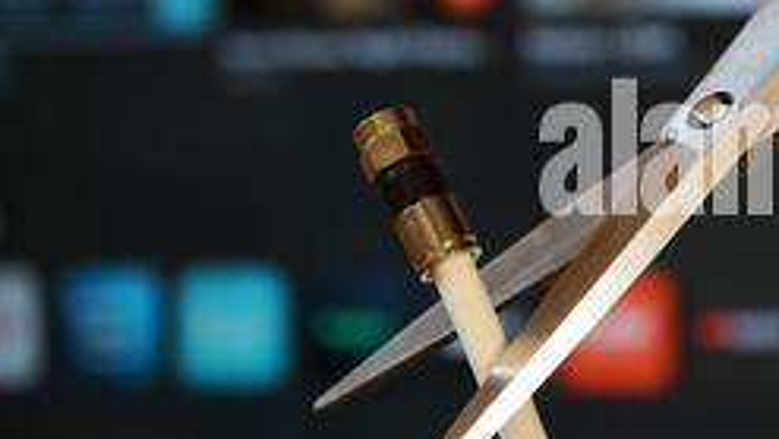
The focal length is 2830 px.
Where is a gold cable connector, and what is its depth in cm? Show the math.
Location: (411, 187)
Endpoints: (376, 112), (446, 257)
Size in pixels = √((446 − 376)² + (257 − 112)²) = 161 px
Real size ≈ 2.2 cm
Distance = focal length × real size ÷ size in pixels = 2830 × 2.2 ÷ 161 = 38.7 cm
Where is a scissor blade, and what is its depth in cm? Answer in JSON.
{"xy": [629, 238], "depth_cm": 42.5}
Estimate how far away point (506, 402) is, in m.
0.40
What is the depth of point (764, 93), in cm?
44.4
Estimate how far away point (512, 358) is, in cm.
40.5
